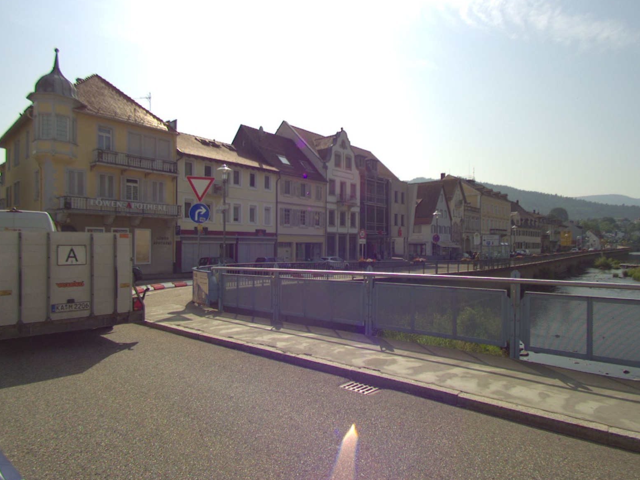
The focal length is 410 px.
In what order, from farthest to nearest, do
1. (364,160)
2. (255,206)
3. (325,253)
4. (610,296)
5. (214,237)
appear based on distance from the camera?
(364,160) > (325,253) > (255,206) > (214,237) > (610,296)

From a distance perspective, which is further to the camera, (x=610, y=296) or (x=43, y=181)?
(x=43, y=181)

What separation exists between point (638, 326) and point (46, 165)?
28948 mm

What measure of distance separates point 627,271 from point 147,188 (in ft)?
284

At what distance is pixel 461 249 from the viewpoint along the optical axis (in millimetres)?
79937

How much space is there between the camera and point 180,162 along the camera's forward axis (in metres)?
32.0

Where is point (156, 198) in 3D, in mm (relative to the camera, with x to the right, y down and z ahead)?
(-12172, -3021, 30328)

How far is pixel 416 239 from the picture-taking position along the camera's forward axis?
69.7 m

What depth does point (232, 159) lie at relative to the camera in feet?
123

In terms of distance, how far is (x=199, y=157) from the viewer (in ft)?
107

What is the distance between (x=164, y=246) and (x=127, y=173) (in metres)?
5.72

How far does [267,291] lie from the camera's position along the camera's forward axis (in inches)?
332

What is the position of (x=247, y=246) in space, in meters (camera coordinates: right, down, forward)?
(-6.54, 0.56, 37.11)

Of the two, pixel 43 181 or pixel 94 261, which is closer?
pixel 94 261

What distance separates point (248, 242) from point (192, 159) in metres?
8.56

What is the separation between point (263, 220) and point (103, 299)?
3260 cm

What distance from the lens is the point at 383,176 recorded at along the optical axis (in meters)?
59.4

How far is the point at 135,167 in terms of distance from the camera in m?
28.4

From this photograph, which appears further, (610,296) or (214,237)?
(214,237)

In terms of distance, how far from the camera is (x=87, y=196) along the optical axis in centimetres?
2649

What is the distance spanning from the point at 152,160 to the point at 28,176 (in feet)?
27.6

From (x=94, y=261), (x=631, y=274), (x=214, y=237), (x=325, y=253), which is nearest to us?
(x=94, y=261)

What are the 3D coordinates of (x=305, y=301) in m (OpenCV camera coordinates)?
(-0.27, 1.12, 7.71)
